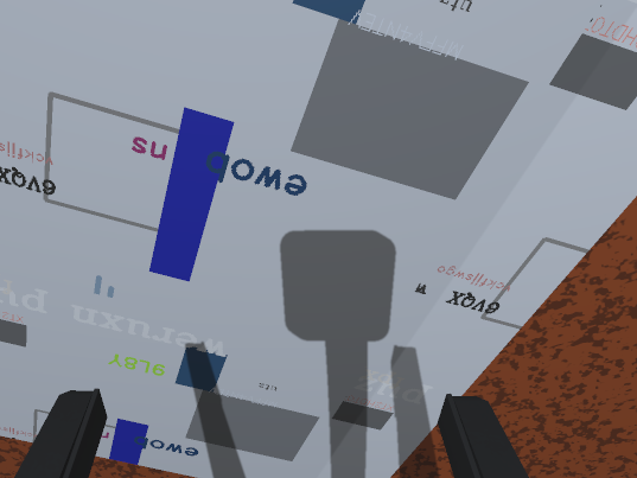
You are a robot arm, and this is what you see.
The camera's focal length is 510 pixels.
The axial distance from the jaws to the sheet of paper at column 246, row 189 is three inches.
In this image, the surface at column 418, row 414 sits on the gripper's right.
